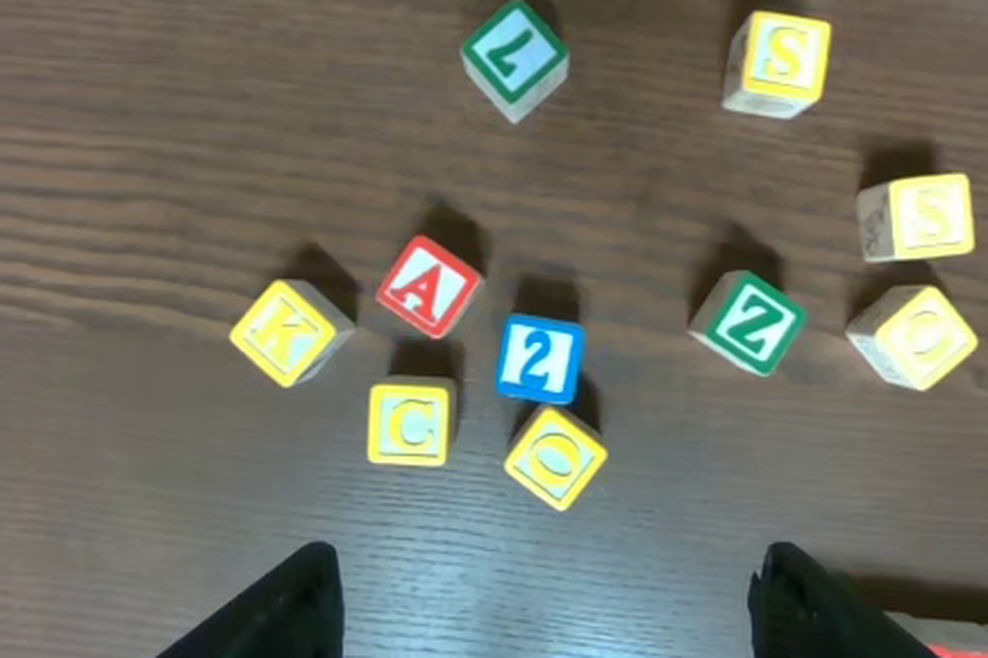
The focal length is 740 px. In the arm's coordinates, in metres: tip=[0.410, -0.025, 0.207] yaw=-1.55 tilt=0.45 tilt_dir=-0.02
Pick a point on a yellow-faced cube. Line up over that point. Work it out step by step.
Yellow-faced cube: pixel (559, 457)
Spot straight below the gripper: (528, 401)
Gap right in the picture ≈ 0.013 m
Gap up in the picture ≈ -0.017 m
Picture right, in the arm's axes = (cos(yaw), sin(yaw)) = (cos(-1.55), sin(-1.55)) = (0.021, -1.000)
Picture up, in the arm's axes = (-sin(yaw), cos(yaw)) = (1.000, 0.021)
Move = gap right · picture right + gap up · picture up = 0.013 · (0.021, -1.000) + (-0.017) · (1.000, 0.021) = (-0.017, -0.013) m
Goal = tip + move = (0.410, -0.025) + (-0.017, -0.013) = (0.393, -0.038) m
Length of the move = √((-0.017)² + (-0.013)²) = 0.021 m
Lined up before moving (within 0.02 m)? 0.021 ≥ 0.02, so no
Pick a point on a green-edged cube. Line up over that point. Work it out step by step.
Green-edged cube: pixel (750, 321)
Spot straight below the gripper: (528, 401)
Gap right in the picture ≈ 0.083 m
Gap up in the picture ≈ 0.034 m
Picture right, in the arm's axes = (cos(yaw), sin(yaw)) = (cos(-1.55), sin(-1.55)) = (0.021, -1.000)
Picture up, in the arm's axes = (-sin(yaw), cos(yaw)) = (1.000, 0.021)
Move = gap right · picture right + gap up · picture up = 0.083 · (0.021, -1.000) + 0.034 · (1.000, 0.021) = (0.036, -0.082) m
Goal = tip + move = (0.410, -0.025) + (0.036, -0.082) = (0.446, -0.107) m
Length of the move = √(0.036² + (-0.082)²) = 0.090 m
Lined up before moving (within 0.02 m)? 0.090 ≥ 0.02, so no
